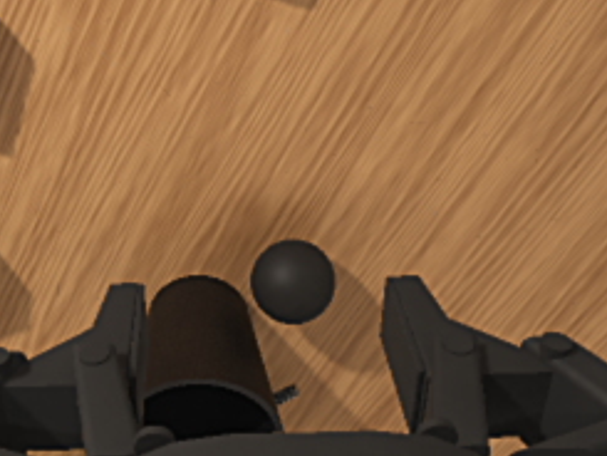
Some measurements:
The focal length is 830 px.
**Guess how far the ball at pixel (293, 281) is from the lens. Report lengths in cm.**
Roughly 39.6 cm.

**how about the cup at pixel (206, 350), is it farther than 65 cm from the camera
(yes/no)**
No.

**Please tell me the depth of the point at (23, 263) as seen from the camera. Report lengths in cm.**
Roughly 42.0 cm.

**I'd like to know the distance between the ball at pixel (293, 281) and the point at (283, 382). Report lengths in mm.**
Roughly 106 mm.

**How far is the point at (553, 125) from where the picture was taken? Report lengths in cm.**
Roughly 41.2 cm.

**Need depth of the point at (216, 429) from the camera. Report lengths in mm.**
Roughly 419 mm.

